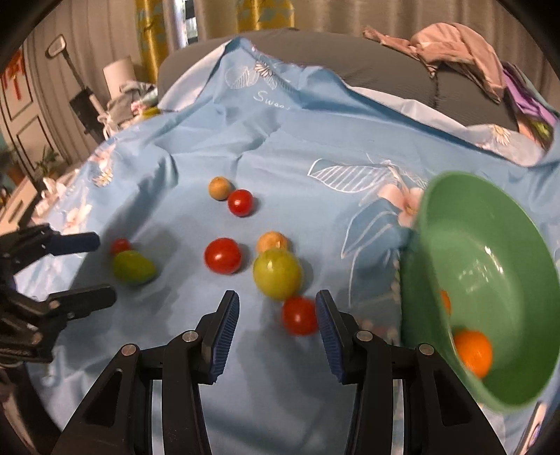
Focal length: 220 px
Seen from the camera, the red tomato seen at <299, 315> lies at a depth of 5.4 inches.
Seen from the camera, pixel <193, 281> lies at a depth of 7.0 inches.
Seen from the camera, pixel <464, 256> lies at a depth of 6.7 inches.
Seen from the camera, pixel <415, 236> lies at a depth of 4.6 inches.
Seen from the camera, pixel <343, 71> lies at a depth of 13.7 inches.
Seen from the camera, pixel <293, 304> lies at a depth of 5.7 inches.
